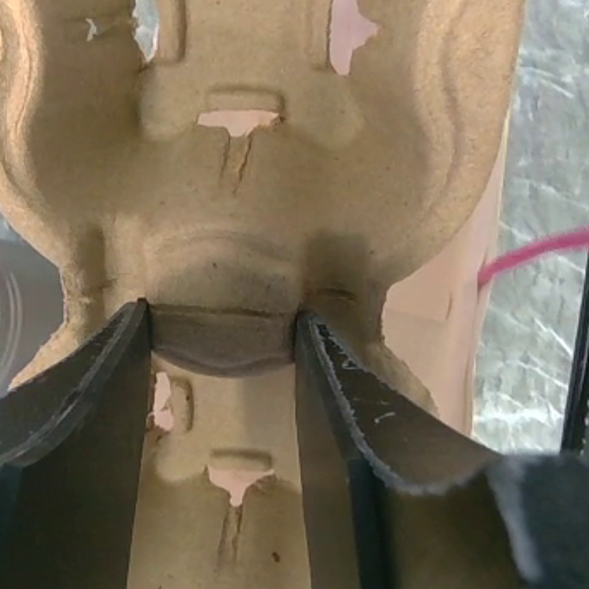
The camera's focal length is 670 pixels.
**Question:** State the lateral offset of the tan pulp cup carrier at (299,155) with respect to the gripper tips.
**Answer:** Right: 16 mm.

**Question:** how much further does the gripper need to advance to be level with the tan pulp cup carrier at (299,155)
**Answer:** 36 mm.

